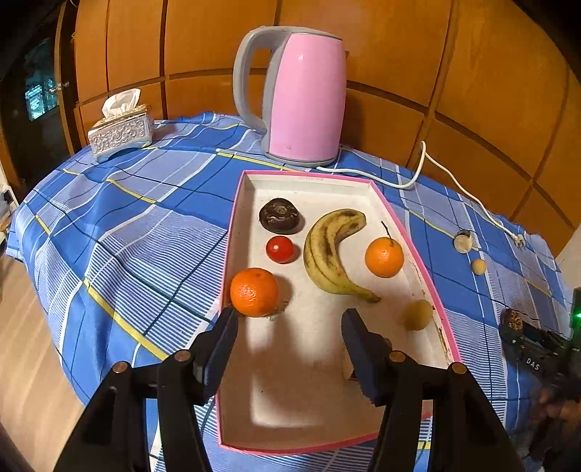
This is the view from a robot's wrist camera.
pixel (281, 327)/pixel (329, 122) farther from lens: Pixel (329, 122).
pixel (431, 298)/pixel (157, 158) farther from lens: Pixel (157, 158).
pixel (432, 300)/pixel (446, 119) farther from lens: Pixel (446, 119).
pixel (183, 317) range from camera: 6.6 in.
